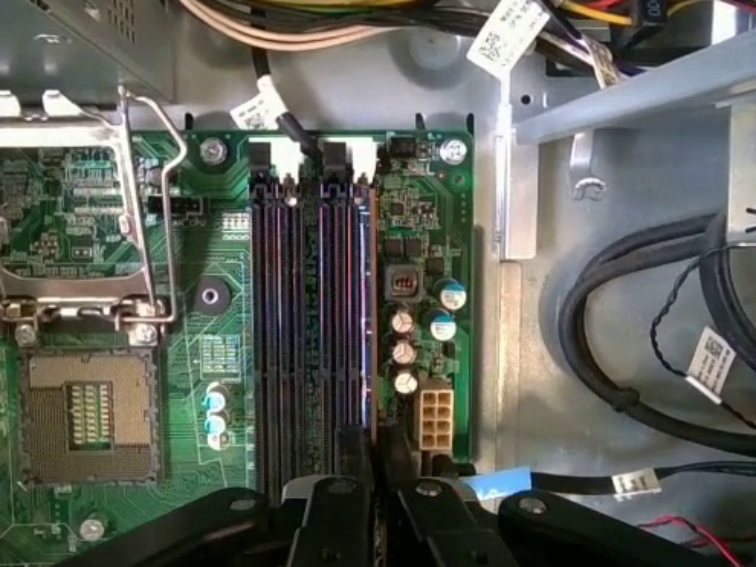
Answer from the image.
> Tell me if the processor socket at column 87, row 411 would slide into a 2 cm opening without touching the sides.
no
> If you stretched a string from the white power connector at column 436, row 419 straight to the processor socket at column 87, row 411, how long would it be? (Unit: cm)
Just about 10.6 cm.
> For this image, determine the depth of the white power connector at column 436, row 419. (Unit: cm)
It's 17.8 cm away.
